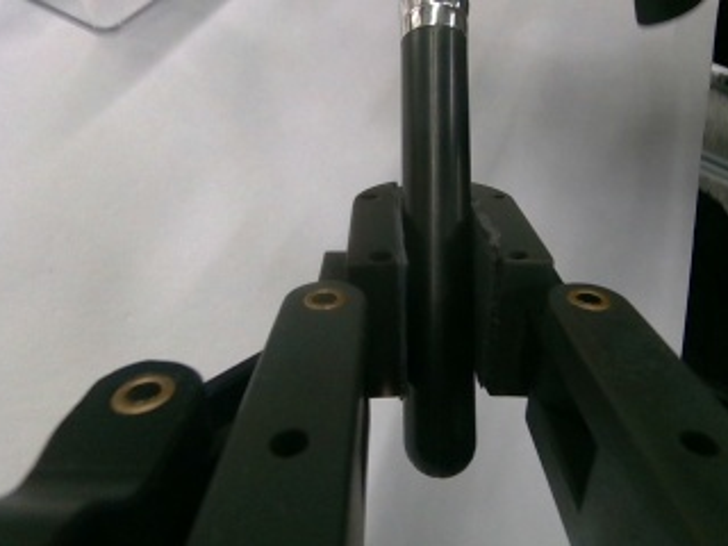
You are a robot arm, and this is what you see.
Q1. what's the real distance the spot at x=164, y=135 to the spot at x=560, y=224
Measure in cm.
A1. 17.5

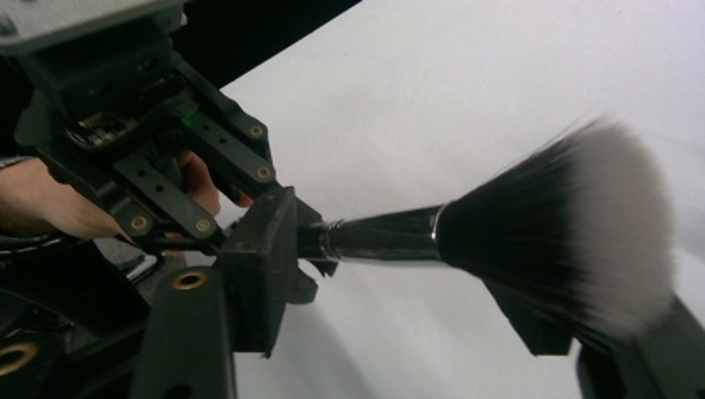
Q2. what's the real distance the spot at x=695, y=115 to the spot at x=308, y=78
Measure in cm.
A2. 33.9

